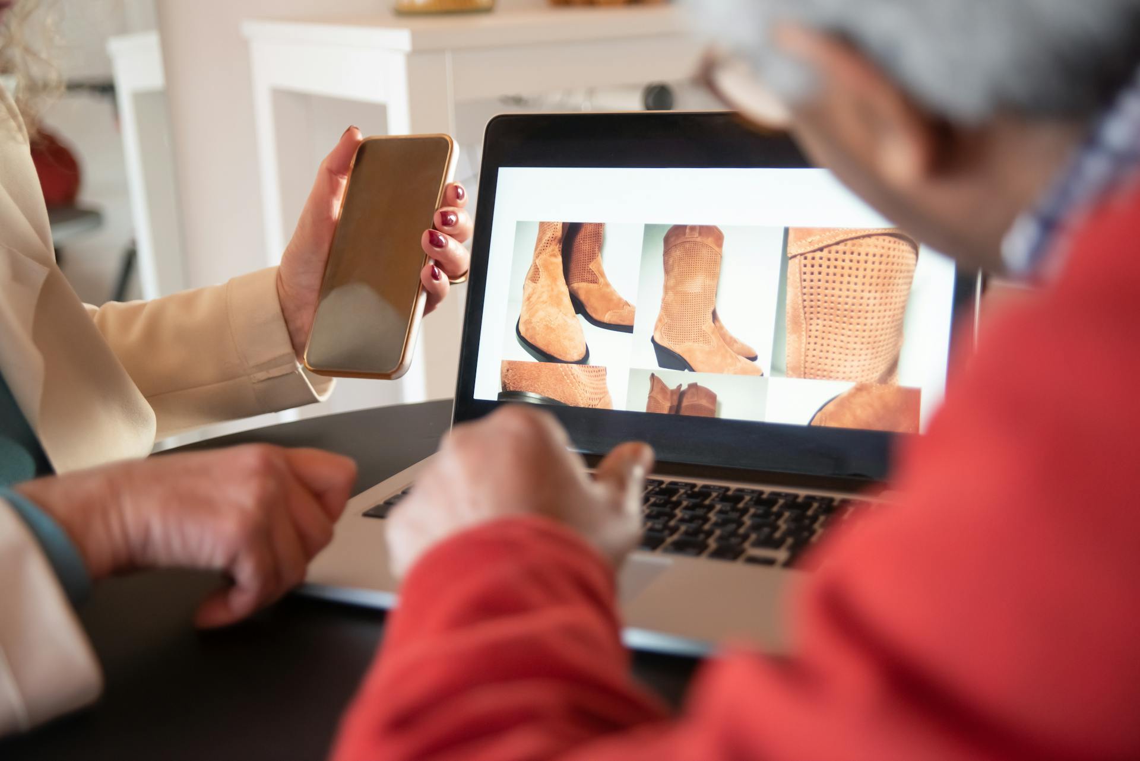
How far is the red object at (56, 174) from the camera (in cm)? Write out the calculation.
Endpoints: (42, 127), (65, 207)
True span: about 13.1 cm
Span in the image = sqrt((65 - 42)^2 + (207 - 127)^2) = 83 px
Focal length: about 1030 px
Distance = focal length * true span / span in the image = 1030 * 13.1 / 83 = 162.6 cm
